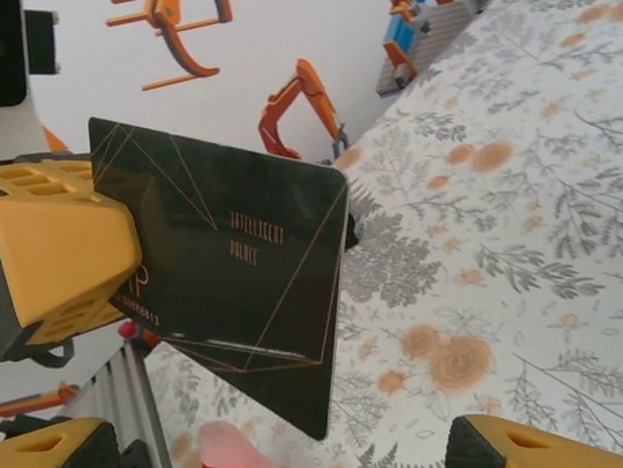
- How much must you move, and which ways, to put your fingers on the dark card? Roughly is fine.
- left: 0.01 m, then up: 0.03 m, then forward: 0.03 m
